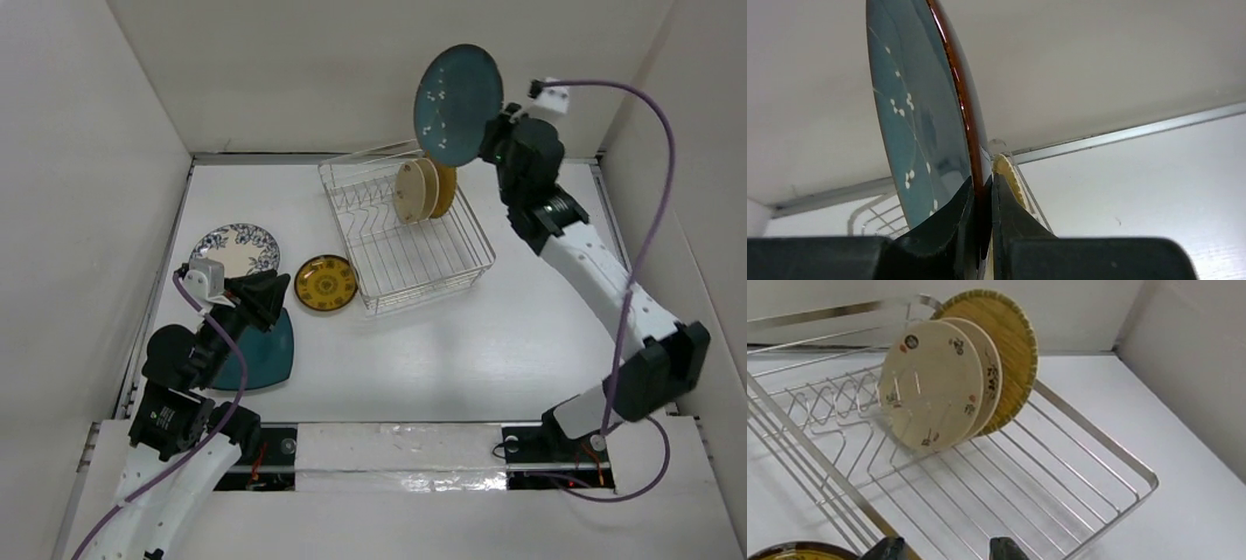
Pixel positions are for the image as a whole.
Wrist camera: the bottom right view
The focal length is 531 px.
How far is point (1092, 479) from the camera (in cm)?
72.8
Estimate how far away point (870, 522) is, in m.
0.555
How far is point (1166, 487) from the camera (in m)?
0.770
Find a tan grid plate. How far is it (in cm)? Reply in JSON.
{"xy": [1009, 329], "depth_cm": 61.7}
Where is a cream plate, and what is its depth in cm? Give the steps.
Pixel: (929, 388)
Edges: (918, 450), (946, 322)
Size in pixels = √((946 - 918)² + (450 - 322)²) = 131 px
Actual size ≈ 15.2 cm
Depth = focal length · actual size / size in pixels = 531 · 15.2 / 131 = 61.6 cm
